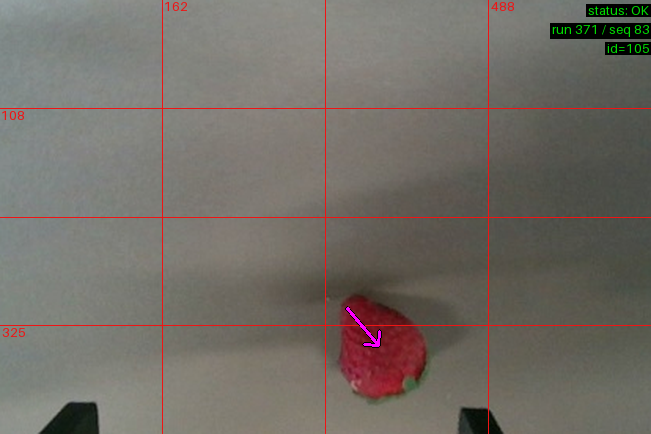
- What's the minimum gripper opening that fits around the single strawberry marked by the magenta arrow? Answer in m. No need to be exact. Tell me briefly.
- Width-wise, the single strawberry marked by the magenta arrow comes in at 0.03 metres.
